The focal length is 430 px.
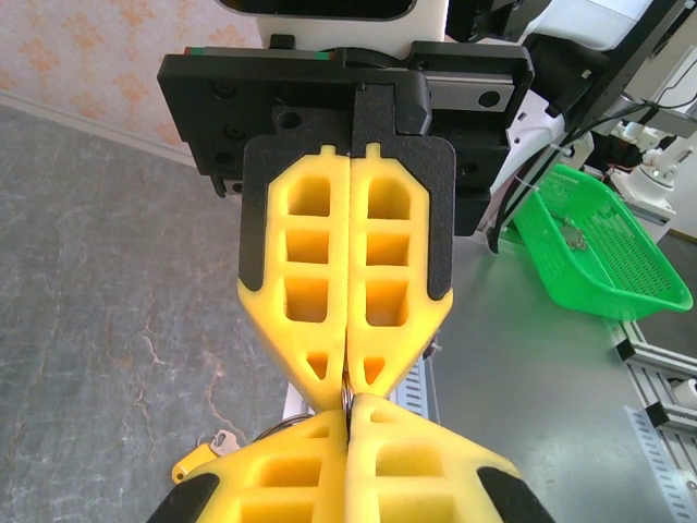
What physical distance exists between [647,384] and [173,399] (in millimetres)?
718

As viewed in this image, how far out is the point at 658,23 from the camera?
334mm

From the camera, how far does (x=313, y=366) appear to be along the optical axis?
0.324ft

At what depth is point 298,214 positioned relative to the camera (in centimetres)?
11.1

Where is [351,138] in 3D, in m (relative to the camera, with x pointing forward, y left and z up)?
(0.107, -0.002, 0.031)

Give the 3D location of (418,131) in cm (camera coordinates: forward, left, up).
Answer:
(10.6, -1.9, 3.3)

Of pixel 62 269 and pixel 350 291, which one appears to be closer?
pixel 350 291

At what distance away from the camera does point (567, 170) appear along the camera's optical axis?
0.929 metres

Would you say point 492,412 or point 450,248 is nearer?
point 450,248

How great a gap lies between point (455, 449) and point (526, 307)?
2.333 ft

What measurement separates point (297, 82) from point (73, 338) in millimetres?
426

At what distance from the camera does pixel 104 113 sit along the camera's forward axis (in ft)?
2.409

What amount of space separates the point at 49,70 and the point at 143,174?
27.0 centimetres

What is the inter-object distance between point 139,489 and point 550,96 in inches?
20.03

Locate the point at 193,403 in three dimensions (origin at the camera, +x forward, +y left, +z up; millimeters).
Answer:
(423, 149, -140)

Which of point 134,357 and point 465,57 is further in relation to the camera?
point 134,357

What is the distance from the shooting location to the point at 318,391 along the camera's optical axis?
0.314ft

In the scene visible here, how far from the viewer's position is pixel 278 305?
0.321 ft

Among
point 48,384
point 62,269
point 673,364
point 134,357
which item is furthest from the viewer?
point 673,364

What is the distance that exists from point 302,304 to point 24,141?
2.182 feet

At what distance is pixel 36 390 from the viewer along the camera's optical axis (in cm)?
38.2

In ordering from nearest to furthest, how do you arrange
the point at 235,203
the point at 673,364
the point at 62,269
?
the point at 62,269 → the point at 235,203 → the point at 673,364

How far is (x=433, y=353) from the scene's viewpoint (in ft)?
1.892
